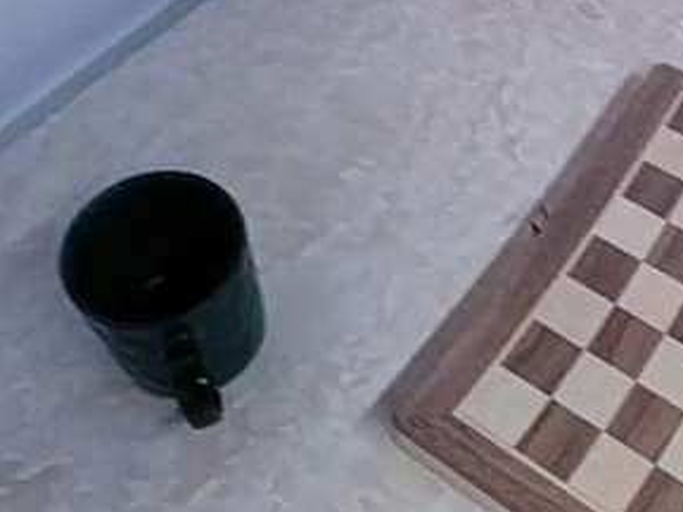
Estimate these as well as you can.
Operator: Checking: how far is the surface at [5, 200] from my camera right now, in mm? Say it as you would aloud.
Robot: Five hundred thirteen millimetres
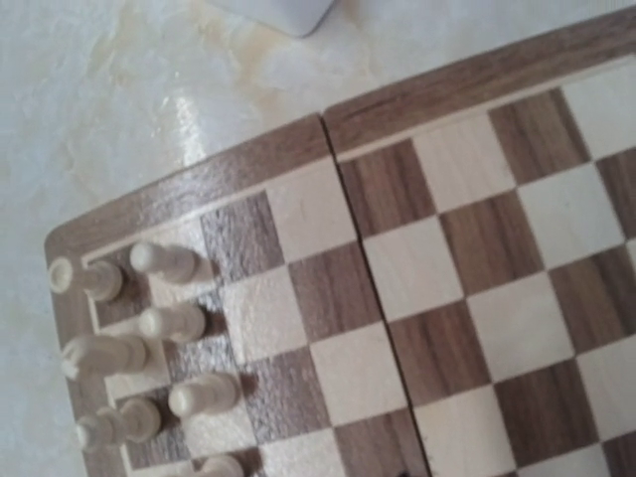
Operator: Checking: how far is the surface at [287, 233] from my camera right now, in mm? Say it as you would aloud.
Robot: One hundred ninety-one millimetres
